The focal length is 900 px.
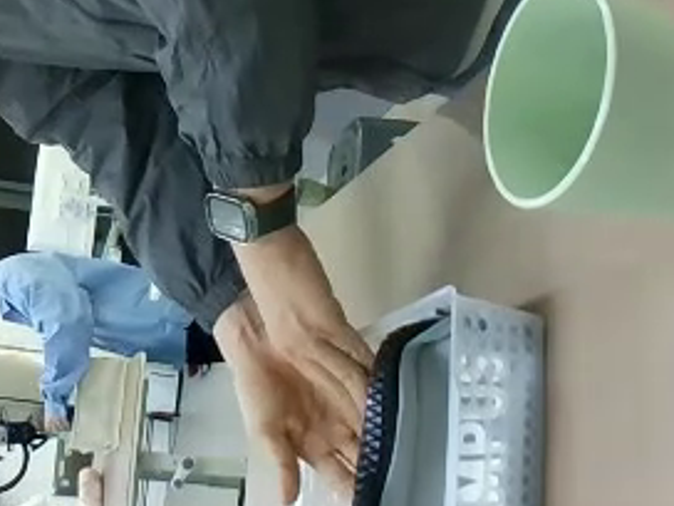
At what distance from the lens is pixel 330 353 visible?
2.110 ft

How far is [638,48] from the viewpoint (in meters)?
0.283

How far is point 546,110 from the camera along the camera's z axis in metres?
0.349

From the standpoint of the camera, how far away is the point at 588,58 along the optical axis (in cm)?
34.3

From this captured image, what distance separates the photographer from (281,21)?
1.739ft

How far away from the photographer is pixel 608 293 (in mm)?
576

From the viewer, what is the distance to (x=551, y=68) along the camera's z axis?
34.4 cm

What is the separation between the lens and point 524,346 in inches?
22.02
